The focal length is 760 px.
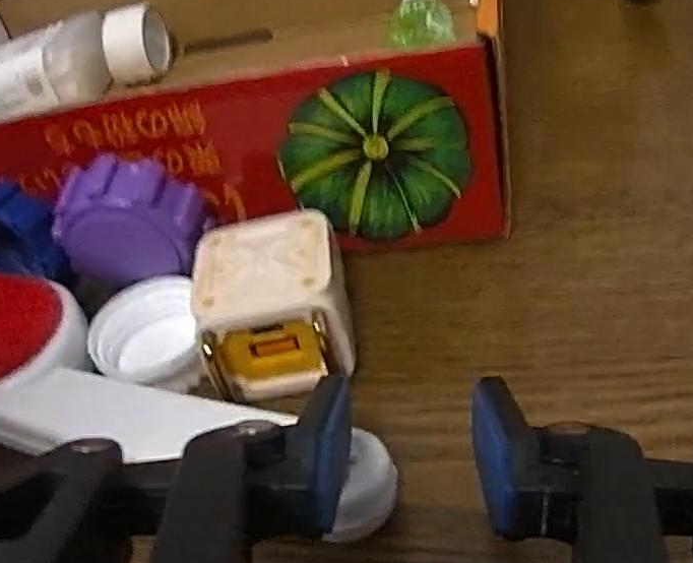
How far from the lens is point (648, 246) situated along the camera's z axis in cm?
22.5

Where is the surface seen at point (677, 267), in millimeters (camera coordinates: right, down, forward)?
(100, -3, 215)

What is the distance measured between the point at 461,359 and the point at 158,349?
0.281 ft

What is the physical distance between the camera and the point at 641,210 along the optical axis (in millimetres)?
239

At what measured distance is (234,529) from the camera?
0.245 feet

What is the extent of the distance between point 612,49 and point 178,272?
235mm

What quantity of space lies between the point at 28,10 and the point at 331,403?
0.432 m

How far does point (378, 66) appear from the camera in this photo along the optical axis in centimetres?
20.5

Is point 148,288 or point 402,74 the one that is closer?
point 402,74

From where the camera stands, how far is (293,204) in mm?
240

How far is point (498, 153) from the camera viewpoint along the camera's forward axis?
221 millimetres

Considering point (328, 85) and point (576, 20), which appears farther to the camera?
point (576, 20)

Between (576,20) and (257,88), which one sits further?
(576,20)

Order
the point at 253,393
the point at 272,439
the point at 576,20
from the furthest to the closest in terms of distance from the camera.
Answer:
the point at 576,20, the point at 253,393, the point at 272,439

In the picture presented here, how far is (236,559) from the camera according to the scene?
0.069 meters

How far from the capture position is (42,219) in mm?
238

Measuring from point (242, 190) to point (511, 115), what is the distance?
0.427ft

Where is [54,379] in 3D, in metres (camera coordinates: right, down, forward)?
(-0.082, 0.028, 0.201)

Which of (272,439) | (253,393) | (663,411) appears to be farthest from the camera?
(253,393)

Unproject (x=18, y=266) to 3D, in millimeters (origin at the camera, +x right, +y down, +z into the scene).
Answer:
(-112, -3, 242)

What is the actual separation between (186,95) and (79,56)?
0.704 ft

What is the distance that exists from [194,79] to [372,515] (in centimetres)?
31.1

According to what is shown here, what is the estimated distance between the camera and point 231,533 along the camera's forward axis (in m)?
0.074
